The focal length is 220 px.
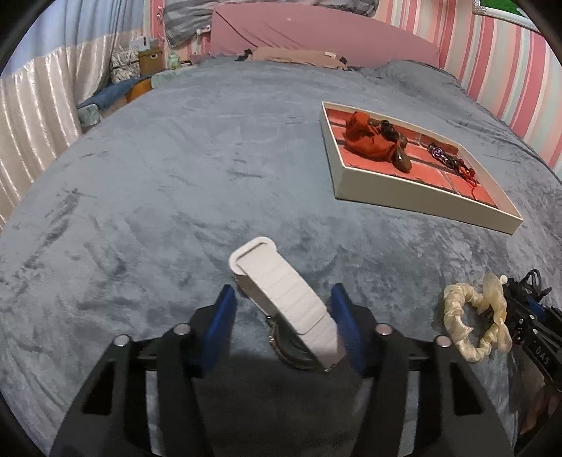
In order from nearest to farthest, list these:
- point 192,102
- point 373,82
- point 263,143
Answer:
point 263,143 → point 192,102 → point 373,82

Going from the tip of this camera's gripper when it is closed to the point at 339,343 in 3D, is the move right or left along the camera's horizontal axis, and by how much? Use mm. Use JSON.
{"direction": "right", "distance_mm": 30}

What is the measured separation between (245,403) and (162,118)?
442mm

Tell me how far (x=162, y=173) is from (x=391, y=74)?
63.59 inches

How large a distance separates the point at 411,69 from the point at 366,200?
5.336 ft

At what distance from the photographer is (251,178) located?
0.689ft

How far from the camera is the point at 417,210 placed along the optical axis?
0.633 feet

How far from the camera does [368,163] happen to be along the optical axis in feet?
0.826

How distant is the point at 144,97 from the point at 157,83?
46.84 inches

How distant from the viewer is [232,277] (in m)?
0.139

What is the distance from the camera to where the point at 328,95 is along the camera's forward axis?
50.0 centimetres

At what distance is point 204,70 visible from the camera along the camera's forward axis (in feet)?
2.515

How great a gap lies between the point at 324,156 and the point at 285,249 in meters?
0.150

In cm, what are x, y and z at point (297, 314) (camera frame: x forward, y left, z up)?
(9.6, -0.7, -3.9)

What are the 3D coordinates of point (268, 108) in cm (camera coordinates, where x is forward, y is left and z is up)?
(36.6, 2.6, 23.2)

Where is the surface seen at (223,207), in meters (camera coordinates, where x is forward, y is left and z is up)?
(0.181, 0.051, 0.020)

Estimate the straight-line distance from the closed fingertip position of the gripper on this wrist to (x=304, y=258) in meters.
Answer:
0.031

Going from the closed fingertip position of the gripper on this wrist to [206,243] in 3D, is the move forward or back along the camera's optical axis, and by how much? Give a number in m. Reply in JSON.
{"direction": "forward", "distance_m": 0.024}

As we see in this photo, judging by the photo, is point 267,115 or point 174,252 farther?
point 267,115

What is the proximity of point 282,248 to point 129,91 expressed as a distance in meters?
1.897

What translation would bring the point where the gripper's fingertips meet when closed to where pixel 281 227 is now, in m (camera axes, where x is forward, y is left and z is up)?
(0.040, 0.000, 0.037)

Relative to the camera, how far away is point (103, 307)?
10.8cm

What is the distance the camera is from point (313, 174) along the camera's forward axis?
0.726ft

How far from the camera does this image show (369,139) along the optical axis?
248 mm

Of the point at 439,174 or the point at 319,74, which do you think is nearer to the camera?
the point at 439,174

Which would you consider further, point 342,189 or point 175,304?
point 342,189

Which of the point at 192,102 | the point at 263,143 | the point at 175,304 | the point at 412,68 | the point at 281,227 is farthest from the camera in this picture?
the point at 412,68
